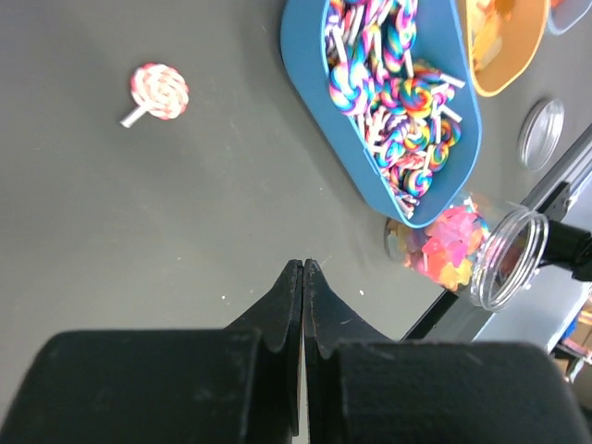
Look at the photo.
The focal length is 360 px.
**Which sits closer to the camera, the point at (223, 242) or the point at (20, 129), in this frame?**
The point at (20, 129).

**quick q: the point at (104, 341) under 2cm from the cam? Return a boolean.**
False

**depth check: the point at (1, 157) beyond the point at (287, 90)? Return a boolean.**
False

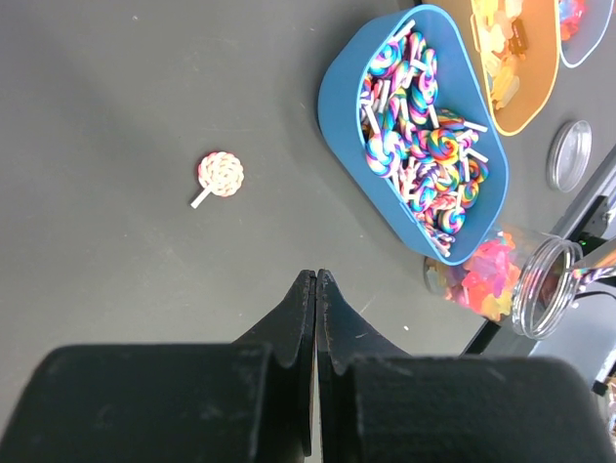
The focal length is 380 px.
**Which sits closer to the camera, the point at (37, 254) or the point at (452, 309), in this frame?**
The point at (37, 254).

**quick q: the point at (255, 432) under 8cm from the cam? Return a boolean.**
True

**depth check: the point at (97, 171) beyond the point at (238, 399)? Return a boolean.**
True

